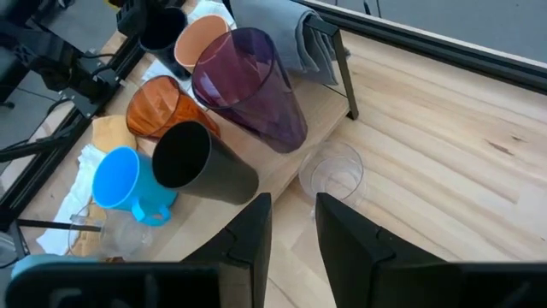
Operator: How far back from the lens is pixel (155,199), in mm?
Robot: Somewhere near 396 mm.
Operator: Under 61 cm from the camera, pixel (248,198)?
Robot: yes
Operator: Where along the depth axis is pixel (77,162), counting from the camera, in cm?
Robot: Somewhere near 63.8 cm.
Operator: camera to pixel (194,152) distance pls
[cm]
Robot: The camera is 34.3 cm from pixel (194,152).
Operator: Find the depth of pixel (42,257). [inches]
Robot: Pixel (42,257) sits about 12.4 in away.
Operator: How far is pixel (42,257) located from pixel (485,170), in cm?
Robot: approx 53.4 cm
